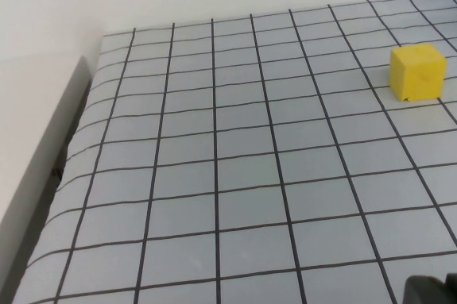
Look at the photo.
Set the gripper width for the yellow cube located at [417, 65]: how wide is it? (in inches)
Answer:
1.8 inches, roughly.
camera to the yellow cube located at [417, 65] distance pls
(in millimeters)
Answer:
About 406 millimeters from the camera.
